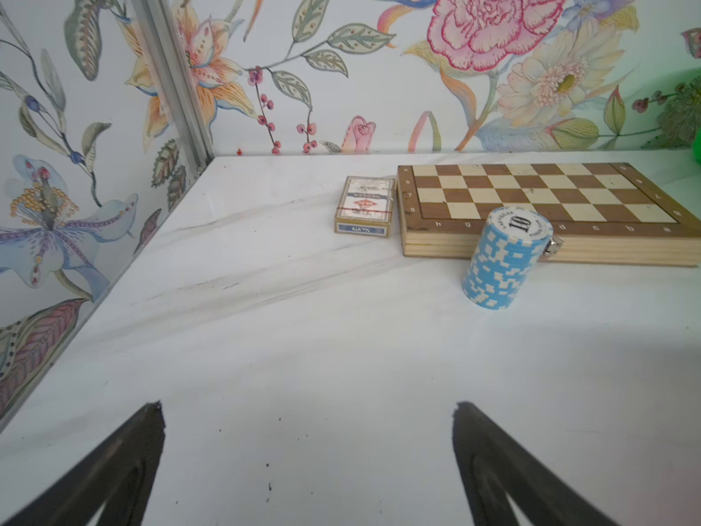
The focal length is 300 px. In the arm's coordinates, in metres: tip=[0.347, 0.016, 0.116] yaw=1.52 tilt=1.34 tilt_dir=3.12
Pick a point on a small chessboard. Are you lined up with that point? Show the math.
Small chessboard: at (602, 200)
Going straight down, the gripper lands at: (325, 512)
Gap right in the picture ≈ 0.274 m
Gap up in the picture ≈ 0.202 m
Picture right, in the arm's axes = (cos(yaw), sin(yaw)) = (cos(1.52), sin(1.52)) = (0.051, 0.999)
Picture up, in the arm's axes = (-sin(yaw), cos(yaw)) = (-0.999, 0.051)
Move = gap right × picture right + gap up × picture up = 0.274 × (0.051, 0.999) + 0.202 × (-0.999, 0.051) = (-0.188, 0.284) m
New position = tip + move = (0.347, 0.016) + (-0.188, 0.284) = (0.159, 0.300) m
Distance to move = √((-0.188)² + 0.284²) = 0.341 m
Lined up (within 0.02 m)? 0.341 ≥ 0.02, so no
